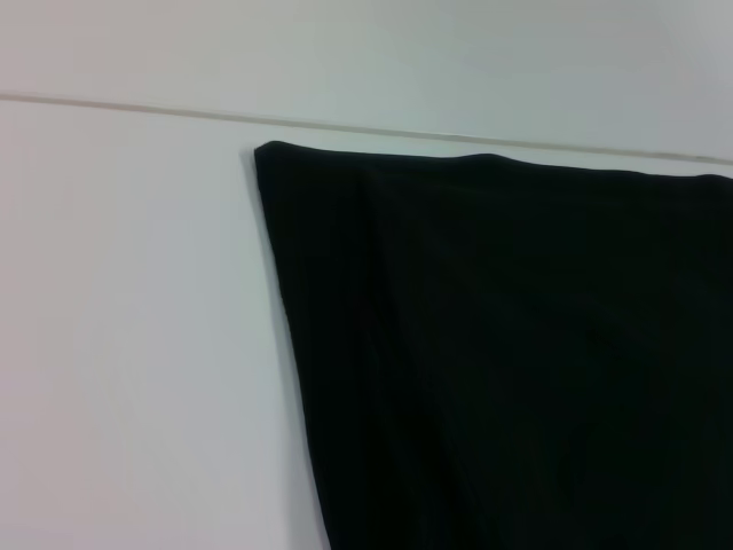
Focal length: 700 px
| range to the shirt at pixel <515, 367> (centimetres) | 27.7 |
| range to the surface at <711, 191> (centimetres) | 41.0 |
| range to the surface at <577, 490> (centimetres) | 25.4 |
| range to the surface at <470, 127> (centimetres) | 37.4 |
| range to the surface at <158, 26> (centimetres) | 34.1 |
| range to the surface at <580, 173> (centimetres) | 38.0 |
